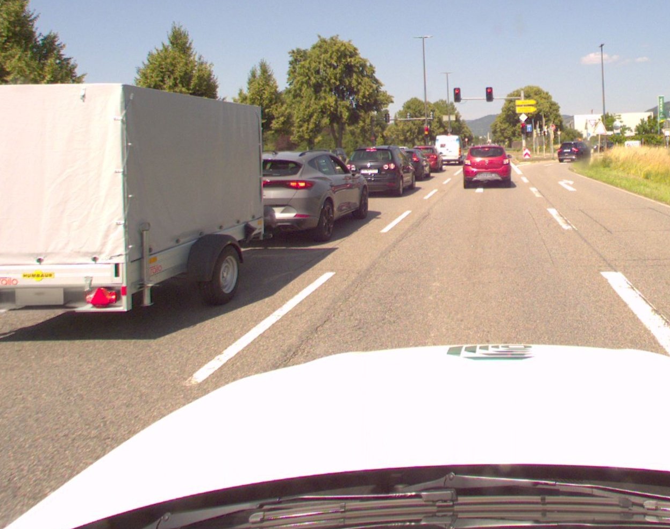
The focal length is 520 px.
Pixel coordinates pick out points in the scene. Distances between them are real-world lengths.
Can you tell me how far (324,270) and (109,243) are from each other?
8.90 ft

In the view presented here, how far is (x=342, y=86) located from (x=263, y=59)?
84.2 ft

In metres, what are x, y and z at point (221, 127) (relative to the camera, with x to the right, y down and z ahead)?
(-1.17, -1.46, 5.95)

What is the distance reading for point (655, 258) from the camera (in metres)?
6.13

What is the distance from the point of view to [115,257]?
4.78 metres

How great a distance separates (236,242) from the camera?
6.99 m

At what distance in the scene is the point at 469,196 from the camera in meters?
15.1

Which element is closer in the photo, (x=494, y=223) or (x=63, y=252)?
(x=63, y=252)

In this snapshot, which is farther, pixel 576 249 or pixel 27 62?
pixel 27 62

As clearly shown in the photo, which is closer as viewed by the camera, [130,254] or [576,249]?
[130,254]

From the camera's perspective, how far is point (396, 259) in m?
7.34

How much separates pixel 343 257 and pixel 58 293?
3.39 meters

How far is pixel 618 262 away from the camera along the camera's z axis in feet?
20.1

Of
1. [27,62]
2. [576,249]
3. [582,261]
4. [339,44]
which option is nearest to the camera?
[582,261]

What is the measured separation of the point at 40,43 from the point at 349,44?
4737 centimetres

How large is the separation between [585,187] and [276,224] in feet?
39.9

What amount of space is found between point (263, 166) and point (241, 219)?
2.63 ft

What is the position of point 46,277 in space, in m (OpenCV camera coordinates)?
(-2.15, 0.03, 5.01)

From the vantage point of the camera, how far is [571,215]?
393 inches

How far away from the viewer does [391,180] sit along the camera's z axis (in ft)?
50.6

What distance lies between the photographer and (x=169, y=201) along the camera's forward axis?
5205mm

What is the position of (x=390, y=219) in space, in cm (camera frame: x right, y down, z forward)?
(118, -91, 1117)

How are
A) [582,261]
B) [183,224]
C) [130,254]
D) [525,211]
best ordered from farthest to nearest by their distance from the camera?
[525,211], [582,261], [183,224], [130,254]
